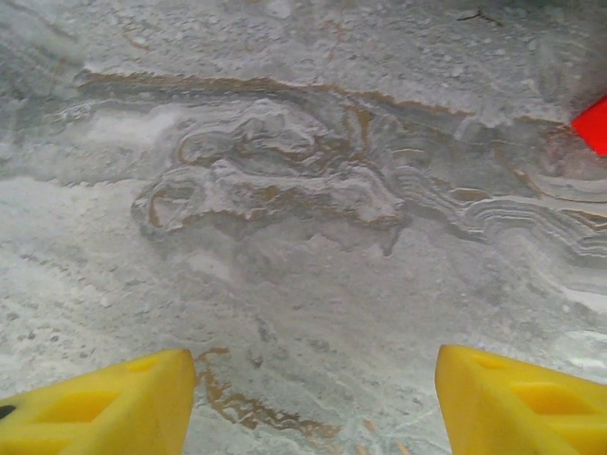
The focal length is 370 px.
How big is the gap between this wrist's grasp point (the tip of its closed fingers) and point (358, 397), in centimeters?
5.2

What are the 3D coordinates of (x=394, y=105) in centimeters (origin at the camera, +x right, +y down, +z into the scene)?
(3.6, -5.2, 15.7)

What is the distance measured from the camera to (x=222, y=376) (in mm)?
134

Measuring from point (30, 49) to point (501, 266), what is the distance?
0.212 meters

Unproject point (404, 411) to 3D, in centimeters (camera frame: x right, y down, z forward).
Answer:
(3.5, 6.7, 13.4)

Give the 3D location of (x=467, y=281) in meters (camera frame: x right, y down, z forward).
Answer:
(0.062, 0.021, 0.144)

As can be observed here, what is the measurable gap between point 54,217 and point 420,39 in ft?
0.553

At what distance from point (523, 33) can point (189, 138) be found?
155mm

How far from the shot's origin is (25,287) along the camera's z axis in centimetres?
13.6

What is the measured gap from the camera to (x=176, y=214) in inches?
5.66

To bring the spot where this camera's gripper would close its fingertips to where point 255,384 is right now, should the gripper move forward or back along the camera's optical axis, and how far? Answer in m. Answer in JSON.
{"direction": "forward", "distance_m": 0.041}

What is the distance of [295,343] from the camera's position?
137 mm

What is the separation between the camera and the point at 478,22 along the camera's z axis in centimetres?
16.6

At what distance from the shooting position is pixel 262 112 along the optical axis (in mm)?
153

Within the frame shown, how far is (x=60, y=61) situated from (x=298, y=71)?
99 millimetres

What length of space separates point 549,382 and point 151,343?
0.122 metres

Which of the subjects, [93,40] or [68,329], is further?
[93,40]

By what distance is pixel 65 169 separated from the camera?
14.5 cm

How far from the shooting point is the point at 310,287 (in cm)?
14.1

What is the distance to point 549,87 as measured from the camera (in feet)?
0.531

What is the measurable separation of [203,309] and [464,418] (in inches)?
3.70

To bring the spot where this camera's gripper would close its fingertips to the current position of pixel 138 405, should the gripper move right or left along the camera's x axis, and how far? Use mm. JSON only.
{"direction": "left", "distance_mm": 32}

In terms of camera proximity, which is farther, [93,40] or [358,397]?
[93,40]

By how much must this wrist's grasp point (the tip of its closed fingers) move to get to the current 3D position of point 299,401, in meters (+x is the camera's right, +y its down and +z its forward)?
(-0.005, 0.027, 0.040)
